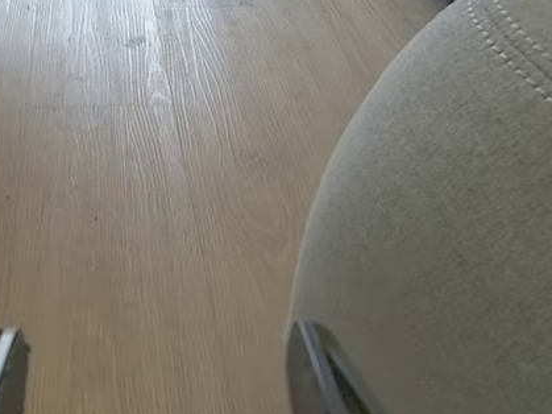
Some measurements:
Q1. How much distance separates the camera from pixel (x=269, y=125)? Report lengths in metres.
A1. Estimated at 0.770 metres.

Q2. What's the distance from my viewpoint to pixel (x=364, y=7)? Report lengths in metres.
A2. It's about 1.048 metres away.

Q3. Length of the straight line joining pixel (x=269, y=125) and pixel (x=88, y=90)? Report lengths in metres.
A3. Looks like 0.226 metres.

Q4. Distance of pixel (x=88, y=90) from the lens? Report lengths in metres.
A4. Its depth is about 0.786 metres.

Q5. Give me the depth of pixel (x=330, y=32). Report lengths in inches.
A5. 38.3 inches.

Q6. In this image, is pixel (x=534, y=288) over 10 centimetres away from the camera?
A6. Yes

